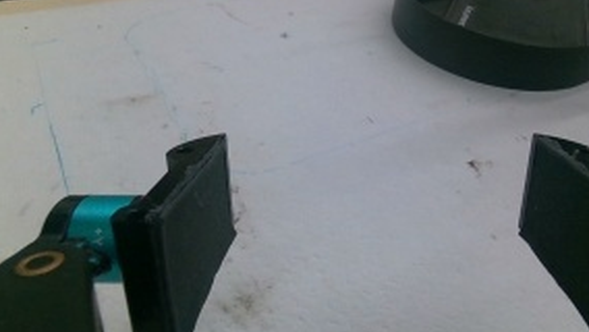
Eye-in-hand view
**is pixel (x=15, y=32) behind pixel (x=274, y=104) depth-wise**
Yes

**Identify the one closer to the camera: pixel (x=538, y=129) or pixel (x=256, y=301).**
pixel (x=256, y=301)

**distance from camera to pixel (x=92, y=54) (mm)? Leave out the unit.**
280

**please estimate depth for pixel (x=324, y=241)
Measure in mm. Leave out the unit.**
181

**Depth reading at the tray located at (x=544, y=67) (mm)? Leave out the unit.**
253

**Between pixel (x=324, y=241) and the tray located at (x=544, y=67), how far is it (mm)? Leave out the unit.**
178

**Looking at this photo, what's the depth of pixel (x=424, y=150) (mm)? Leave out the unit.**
222

